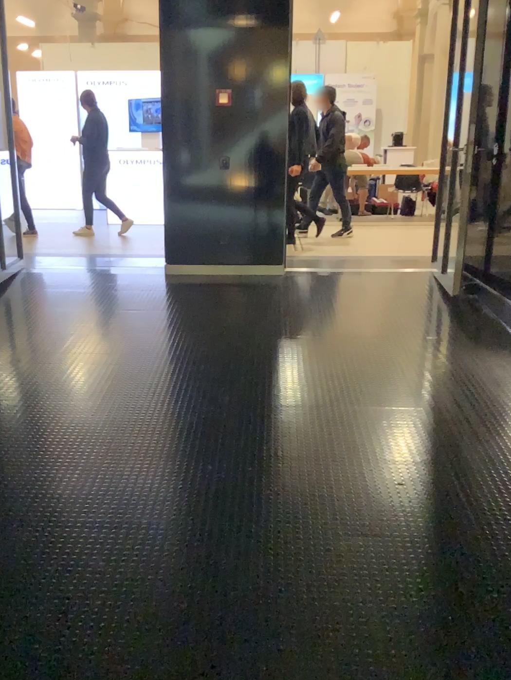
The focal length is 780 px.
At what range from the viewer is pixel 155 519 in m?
2.88

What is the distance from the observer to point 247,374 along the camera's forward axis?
437cm

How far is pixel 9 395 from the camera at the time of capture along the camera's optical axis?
406 cm

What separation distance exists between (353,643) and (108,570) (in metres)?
0.85

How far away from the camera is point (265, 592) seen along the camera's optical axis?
2.46 meters

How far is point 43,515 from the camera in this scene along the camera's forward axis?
2.89 m

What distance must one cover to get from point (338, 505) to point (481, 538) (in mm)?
534

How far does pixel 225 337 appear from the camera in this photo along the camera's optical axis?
4.99m

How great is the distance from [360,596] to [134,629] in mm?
723

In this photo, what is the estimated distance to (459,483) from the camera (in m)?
3.20

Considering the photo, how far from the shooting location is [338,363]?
15.0 ft

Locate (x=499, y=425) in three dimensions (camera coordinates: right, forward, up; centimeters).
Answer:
(116, 374, -41)

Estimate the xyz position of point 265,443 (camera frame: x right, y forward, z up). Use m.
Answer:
(0.05, 3.53, -0.47)

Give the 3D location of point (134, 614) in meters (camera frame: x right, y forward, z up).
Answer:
(-0.37, 2.33, -0.85)

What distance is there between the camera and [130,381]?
4.28 m
